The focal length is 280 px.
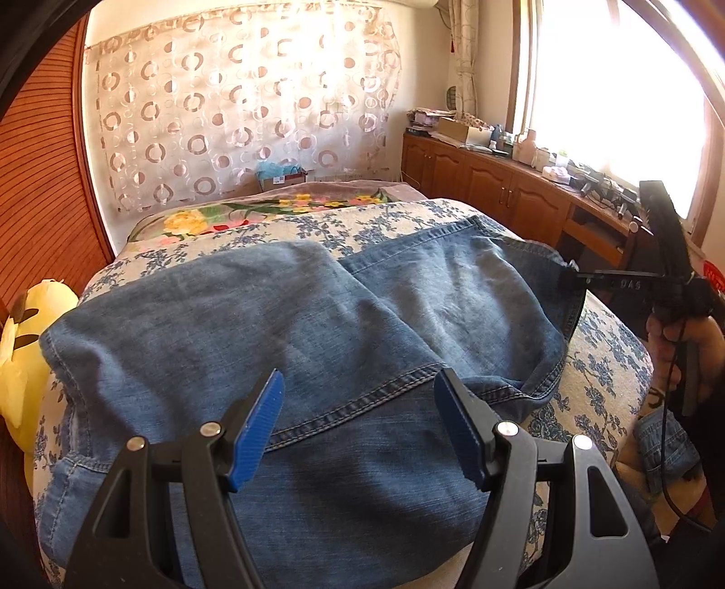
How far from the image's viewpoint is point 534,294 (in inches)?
10.25

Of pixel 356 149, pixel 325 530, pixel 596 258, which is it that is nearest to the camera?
pixel 325 530

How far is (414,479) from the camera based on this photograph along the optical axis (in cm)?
11.4

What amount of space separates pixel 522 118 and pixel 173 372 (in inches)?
87.99

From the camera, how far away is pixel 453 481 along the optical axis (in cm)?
11.1

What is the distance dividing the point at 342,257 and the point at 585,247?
1498mm

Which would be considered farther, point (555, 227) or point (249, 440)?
point (555, 227)

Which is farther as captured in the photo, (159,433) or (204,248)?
(204,248)

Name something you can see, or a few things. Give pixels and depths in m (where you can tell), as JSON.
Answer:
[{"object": "wooden cabinet", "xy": [516, 190], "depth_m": 1.231}, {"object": "jeans", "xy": [272, 326], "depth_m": 0.183}, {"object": "bedcover", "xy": [602, 363]}, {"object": "bright window", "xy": [612, 91]}, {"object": "yellow plush toy", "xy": [23, 363]}]

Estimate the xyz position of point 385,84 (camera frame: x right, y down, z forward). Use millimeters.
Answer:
(200, -1635, 1634)

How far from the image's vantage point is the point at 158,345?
0.522ft

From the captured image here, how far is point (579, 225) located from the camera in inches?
37.42

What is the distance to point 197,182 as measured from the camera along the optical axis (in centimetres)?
160.0

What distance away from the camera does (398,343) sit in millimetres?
174

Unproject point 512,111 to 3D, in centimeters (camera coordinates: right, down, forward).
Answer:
(106.2, -131.3, 138.3)

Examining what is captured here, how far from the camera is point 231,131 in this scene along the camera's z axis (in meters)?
1.493

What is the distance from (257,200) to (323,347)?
1205 millimetres

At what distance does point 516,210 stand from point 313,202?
1059mm
